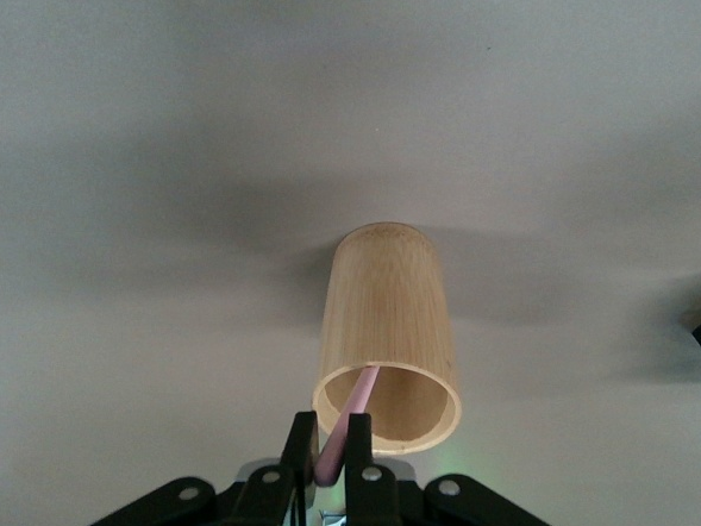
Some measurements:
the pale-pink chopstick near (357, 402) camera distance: 19.4 centimeters
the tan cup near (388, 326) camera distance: 24.8 centimeters
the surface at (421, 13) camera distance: 23.7 centimeters
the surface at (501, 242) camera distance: 32.3 centimeters
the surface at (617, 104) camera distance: 25.9 centimeters
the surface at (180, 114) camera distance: 27.9 centimeters
